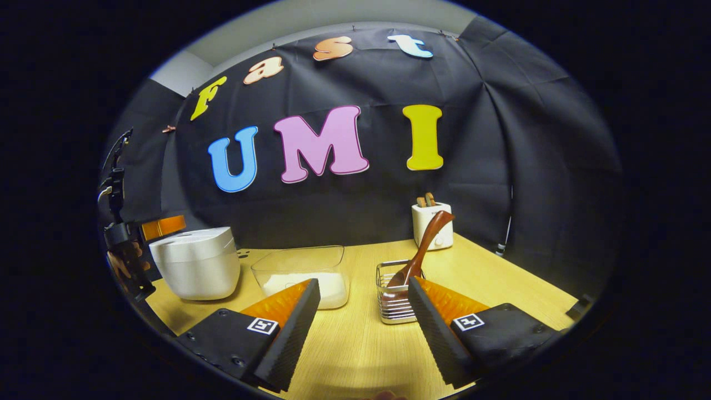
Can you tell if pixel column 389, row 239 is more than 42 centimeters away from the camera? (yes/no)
yes
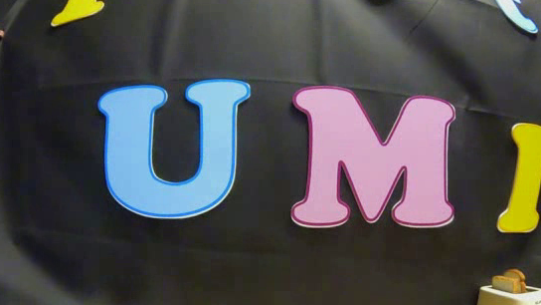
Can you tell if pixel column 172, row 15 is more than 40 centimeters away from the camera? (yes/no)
yes
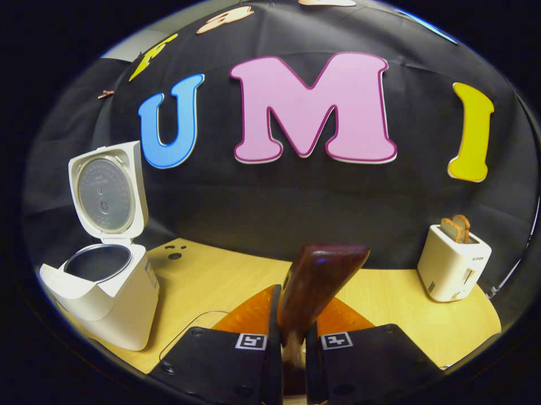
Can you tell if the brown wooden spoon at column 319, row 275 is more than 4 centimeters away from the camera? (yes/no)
yes
